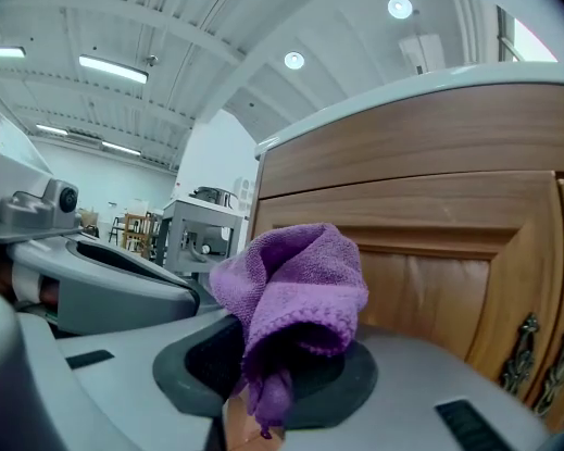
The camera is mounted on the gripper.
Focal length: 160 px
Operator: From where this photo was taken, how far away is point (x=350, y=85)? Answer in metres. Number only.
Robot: 3.63
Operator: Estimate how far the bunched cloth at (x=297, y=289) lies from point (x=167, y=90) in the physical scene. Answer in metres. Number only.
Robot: 3.76
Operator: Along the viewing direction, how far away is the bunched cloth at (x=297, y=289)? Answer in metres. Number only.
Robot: 0.08
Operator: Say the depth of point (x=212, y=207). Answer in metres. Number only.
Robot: 0.84
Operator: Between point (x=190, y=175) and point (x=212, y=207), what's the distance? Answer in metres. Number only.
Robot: 2.52
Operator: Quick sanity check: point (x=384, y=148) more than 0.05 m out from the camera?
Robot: Yes.
